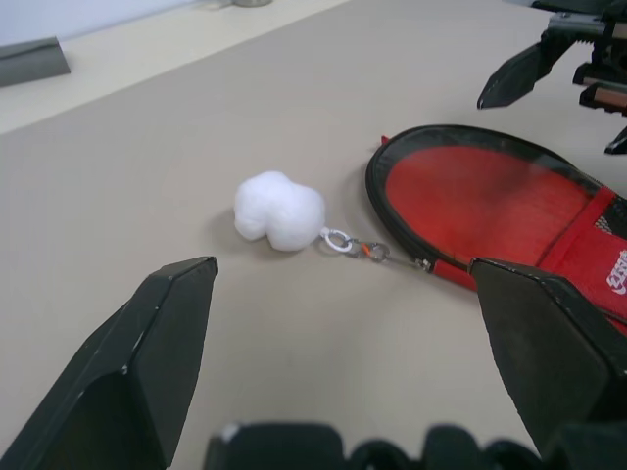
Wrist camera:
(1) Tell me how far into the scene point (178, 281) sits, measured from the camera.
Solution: Roughly 0.076 metres.
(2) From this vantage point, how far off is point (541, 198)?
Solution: Roughly 0.302 metres.
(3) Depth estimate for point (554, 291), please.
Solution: Roughly 0.072 metres.
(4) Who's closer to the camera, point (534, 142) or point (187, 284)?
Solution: Point (187, 284).
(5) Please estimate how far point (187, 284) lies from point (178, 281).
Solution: Roughly 0.004 metres.
